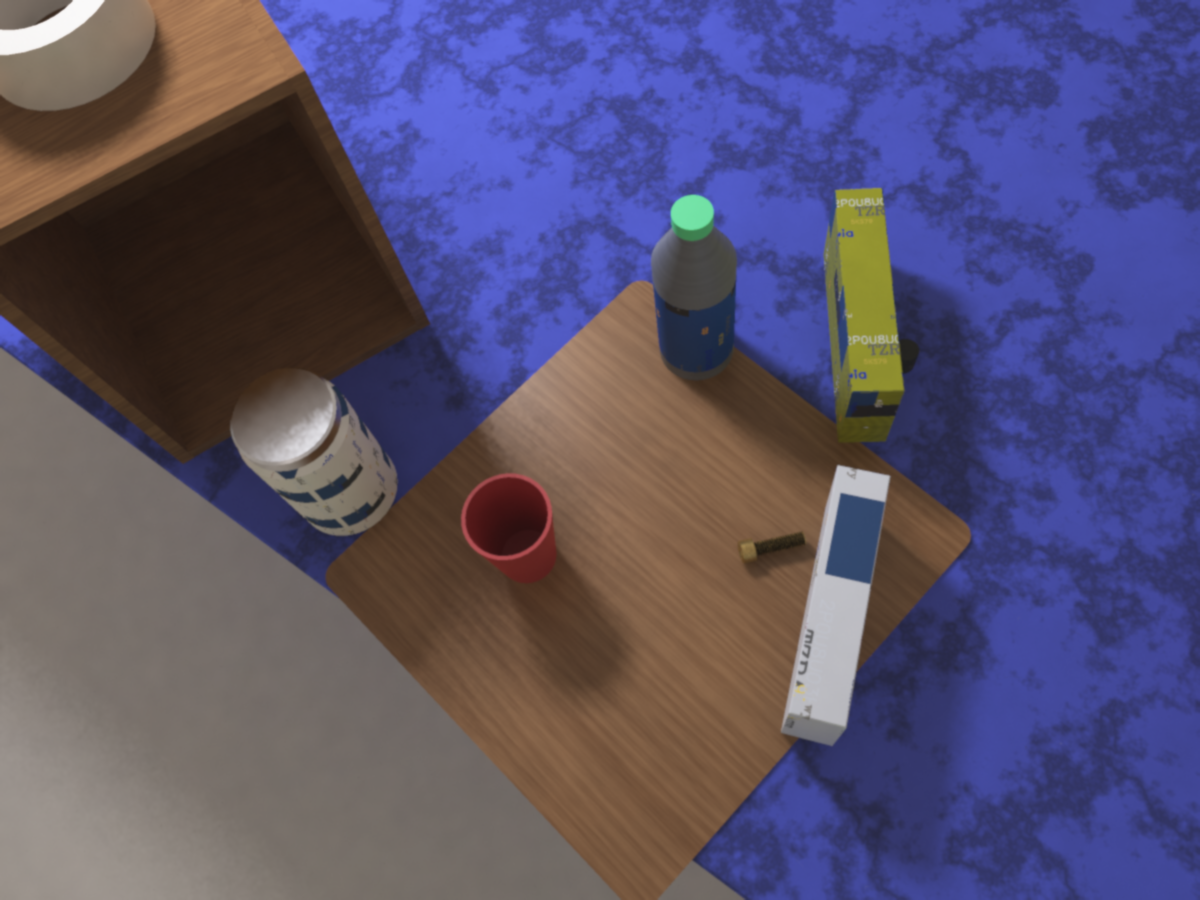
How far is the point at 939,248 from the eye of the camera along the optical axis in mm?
909

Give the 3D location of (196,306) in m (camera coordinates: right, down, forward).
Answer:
(-0.381, -0.135, 0.954)

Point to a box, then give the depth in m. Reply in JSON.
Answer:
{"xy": [862, 317], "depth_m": 0.781}

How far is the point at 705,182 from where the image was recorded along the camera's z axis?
3.166ft

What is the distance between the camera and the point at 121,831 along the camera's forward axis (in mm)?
1689

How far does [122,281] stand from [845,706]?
76.9 centimetres

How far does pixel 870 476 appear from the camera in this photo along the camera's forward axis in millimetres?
733

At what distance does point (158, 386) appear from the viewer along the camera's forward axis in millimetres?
922

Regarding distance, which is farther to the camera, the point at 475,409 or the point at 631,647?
the point at 475,409

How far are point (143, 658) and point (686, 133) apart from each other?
1.394 m

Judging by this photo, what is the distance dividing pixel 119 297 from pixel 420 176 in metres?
0.310

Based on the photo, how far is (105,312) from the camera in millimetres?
894

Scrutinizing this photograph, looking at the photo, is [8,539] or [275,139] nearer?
[275,139]

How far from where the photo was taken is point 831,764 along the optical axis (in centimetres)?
74.2

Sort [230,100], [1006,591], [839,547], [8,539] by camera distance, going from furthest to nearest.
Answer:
[8,539]
[1006,591]
[839,547]
[230,100]

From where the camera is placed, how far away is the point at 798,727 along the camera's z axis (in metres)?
0.711

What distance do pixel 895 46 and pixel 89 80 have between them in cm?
73.8

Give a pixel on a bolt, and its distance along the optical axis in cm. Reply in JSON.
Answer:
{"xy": [768, 546], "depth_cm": 79.7}

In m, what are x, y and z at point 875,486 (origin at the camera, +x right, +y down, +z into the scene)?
(0.199, 0.026, 0.729)
